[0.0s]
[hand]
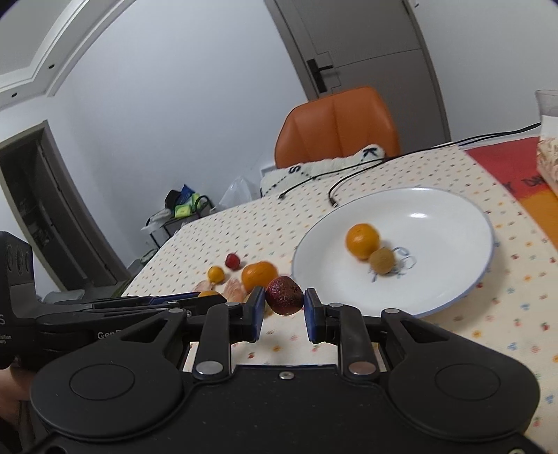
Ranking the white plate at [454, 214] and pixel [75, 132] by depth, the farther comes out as pixel [75, 132].
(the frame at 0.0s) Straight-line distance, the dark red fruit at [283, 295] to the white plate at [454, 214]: 0.22 meters.
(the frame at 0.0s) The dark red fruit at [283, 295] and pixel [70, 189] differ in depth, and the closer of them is the dark red fruit at [283, 295].
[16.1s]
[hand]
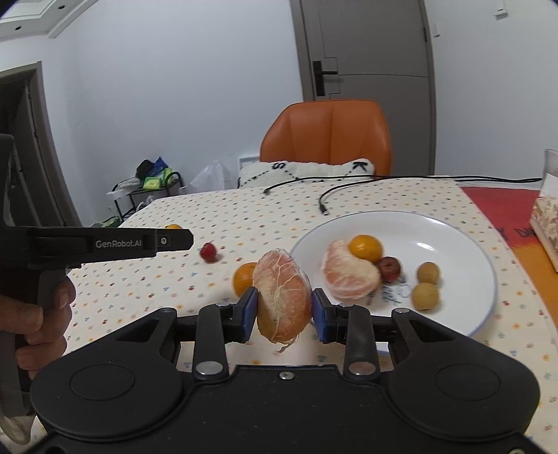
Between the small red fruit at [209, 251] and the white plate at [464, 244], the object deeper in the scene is the small red fruit.
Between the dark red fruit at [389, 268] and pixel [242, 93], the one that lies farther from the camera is pixel [242, 93].
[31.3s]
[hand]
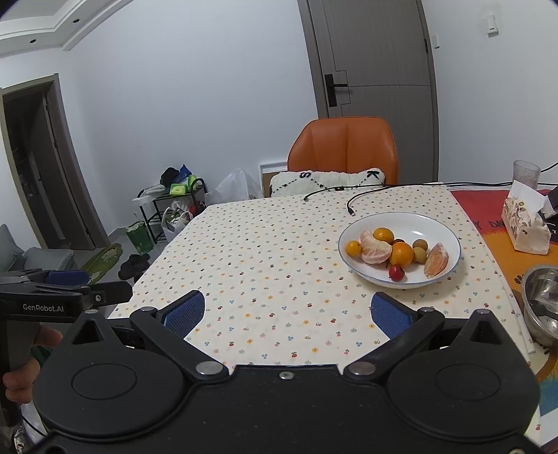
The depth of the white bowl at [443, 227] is 0.40 meters.
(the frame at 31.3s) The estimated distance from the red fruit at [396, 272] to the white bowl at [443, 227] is 0.14 meters.
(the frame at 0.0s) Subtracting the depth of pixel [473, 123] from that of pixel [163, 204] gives 1.12 meters.
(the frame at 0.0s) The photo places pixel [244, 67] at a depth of 1.49 meters.
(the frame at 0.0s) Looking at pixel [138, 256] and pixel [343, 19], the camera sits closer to pixel [343, 19].
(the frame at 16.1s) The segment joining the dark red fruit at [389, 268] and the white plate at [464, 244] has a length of 0.09 meters.
